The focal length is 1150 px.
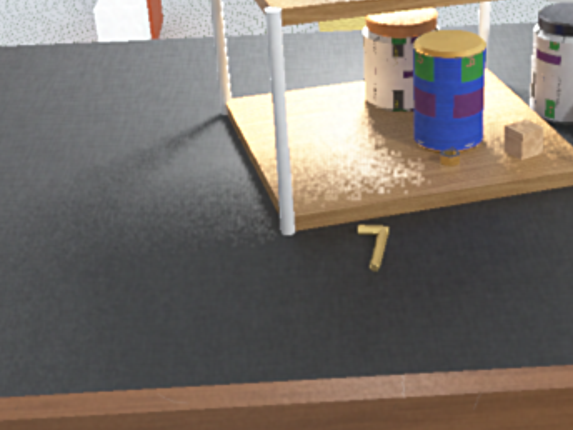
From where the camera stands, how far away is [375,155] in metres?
1.201

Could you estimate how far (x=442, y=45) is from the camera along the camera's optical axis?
1.161 meters

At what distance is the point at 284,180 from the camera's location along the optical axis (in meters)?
1.066

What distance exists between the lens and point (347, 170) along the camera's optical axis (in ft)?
3.847

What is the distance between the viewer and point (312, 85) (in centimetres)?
142.5

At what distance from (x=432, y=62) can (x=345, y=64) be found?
0.342 metres

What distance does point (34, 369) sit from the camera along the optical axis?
92.1 cm

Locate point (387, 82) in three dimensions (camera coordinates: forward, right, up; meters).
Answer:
(1.281, 0.112, 0.146)

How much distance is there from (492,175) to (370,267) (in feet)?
0.652

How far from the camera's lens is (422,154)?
1.198 metres

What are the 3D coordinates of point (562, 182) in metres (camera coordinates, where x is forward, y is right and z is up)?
(1.147, 0.278, 0.033)

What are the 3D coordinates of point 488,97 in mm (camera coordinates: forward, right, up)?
(1323, 234, 135)

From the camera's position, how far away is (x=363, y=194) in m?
1.125

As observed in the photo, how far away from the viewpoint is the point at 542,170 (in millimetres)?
1148
